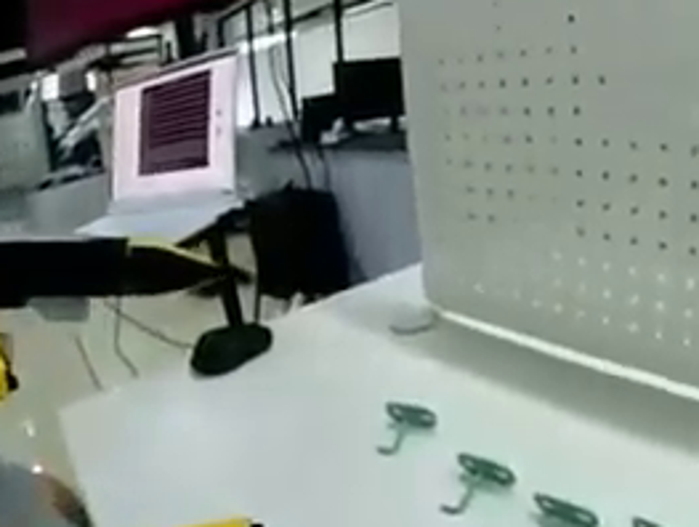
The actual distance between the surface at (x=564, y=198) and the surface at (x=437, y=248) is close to 184 mm.
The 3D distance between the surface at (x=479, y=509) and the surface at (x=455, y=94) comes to 374 mm.
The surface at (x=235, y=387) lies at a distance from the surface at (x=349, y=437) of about 161 mm.
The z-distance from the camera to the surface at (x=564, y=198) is 448 mm.
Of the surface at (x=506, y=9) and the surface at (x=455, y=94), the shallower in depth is the surface at (x=506, y=9).
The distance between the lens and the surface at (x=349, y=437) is 440 mm.
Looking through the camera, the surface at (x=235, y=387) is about 552 mm away.
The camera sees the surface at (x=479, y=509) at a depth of 332 mm.
